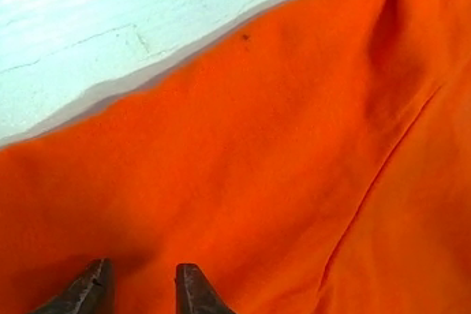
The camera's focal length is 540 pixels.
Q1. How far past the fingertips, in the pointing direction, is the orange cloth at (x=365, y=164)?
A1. About 5.2 centimeters.

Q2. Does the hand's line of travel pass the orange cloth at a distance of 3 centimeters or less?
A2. Nope.

